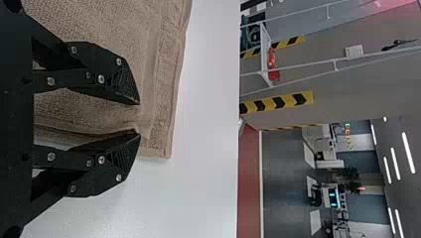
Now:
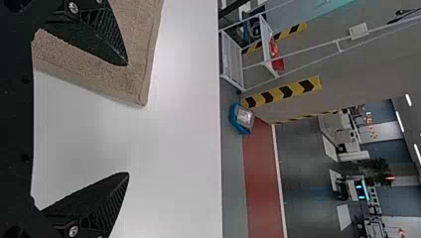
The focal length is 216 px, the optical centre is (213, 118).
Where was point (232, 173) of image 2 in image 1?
hidden
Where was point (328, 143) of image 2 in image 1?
[308, 150]
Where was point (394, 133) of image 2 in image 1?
[367, 145]
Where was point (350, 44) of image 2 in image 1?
[346, 64]
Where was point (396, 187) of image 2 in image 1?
[364, 195]
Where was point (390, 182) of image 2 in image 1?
[359, 191]
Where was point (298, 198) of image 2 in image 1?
[276, 203]
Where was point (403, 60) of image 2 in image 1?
[393, 86]
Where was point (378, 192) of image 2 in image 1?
[347, 199]
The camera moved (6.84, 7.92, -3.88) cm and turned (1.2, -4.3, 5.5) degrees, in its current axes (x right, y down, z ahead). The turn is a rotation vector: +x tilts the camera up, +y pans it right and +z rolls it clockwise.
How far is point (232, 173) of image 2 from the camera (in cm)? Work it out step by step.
In image 1: hidden, so can't triangulate
Depth by eye ≈ 191.0 cm
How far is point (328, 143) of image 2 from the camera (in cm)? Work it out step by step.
In image 1: (308, 150)
Lens distortion: small
Without the rotation = (308, 150) rotated by (-1.2, 4.3, -5.5) degrees = (331, 145)
Disparity in x = 331 - 328 = 3 px, too small to triangulate
Depth by eye ≈ 659.8 cm
